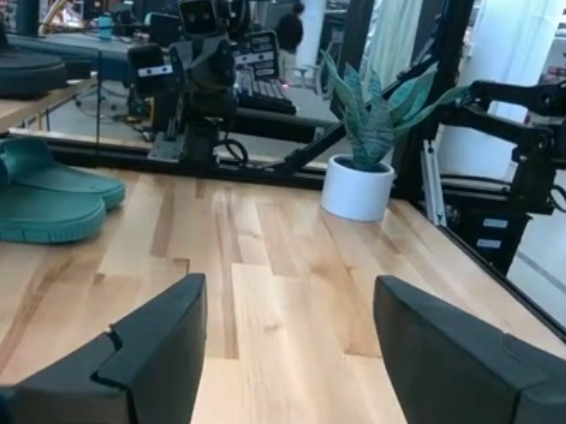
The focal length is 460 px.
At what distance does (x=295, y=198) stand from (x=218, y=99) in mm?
192

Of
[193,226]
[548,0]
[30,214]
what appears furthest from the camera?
[548,0]

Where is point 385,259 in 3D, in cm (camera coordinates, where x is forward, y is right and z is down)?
(57.3, 12.5, 5.8)

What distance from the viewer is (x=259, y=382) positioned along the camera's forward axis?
33.2 cm

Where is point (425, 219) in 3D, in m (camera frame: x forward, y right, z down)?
(0.741, 0.223, 0.012)

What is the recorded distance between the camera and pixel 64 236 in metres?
0.452

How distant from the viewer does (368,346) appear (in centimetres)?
40.0

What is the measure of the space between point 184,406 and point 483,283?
21.56 inches

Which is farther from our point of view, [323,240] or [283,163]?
[283,163]

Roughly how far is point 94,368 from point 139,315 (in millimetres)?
19

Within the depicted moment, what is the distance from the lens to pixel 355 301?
0.467 metres

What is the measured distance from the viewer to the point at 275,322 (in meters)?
0.405

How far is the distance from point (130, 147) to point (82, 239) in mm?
309

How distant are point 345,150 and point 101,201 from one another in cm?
44.5

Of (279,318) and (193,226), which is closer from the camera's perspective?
(279,318)

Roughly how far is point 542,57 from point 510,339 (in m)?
3.735

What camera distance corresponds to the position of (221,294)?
1.406 ft

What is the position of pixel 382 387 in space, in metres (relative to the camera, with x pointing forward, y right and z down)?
(0.356, 0.076, 0.135)

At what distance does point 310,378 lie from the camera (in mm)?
349

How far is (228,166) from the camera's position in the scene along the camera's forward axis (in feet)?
2.446

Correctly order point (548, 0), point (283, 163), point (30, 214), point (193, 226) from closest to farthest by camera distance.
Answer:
point (30, 214)
point (193, 226)
point (283, 163)
point (548, 0)

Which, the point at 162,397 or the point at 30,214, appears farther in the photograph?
the point at 30,214

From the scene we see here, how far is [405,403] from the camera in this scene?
9.2 centimetres
